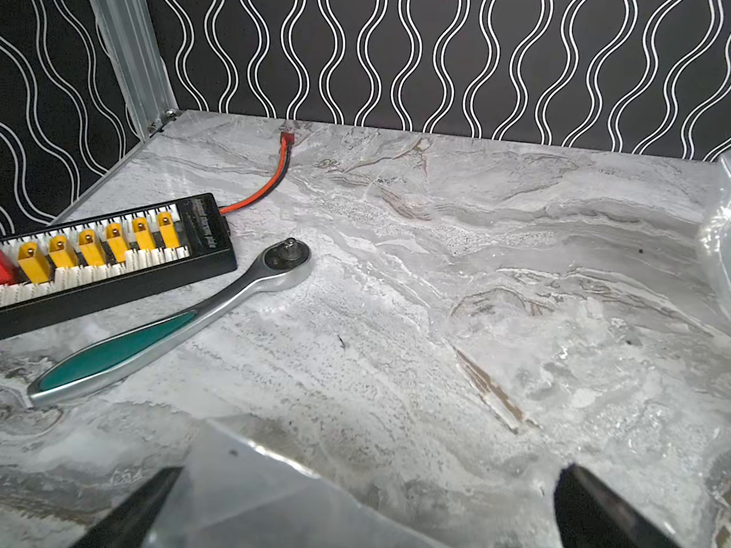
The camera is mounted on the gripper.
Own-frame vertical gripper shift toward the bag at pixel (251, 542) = Down
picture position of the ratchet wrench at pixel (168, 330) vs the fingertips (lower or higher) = Higher
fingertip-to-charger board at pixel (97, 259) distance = 214mm
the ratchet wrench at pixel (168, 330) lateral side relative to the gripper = Left
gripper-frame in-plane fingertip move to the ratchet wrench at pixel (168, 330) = Left: 108mm / down: 27mm
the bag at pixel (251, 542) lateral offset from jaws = Left: 47mm
